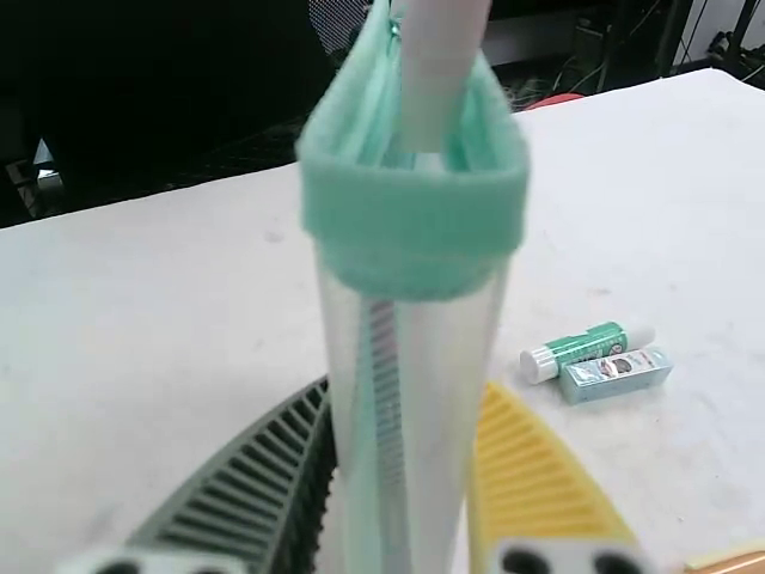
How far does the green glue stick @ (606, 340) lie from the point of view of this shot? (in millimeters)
~307 mm
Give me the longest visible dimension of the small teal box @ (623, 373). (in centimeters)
~6.1 cm
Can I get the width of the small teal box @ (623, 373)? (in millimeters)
~21 mm
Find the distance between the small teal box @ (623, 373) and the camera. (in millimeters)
~293 mm
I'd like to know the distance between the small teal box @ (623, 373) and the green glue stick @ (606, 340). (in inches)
~0.9 in
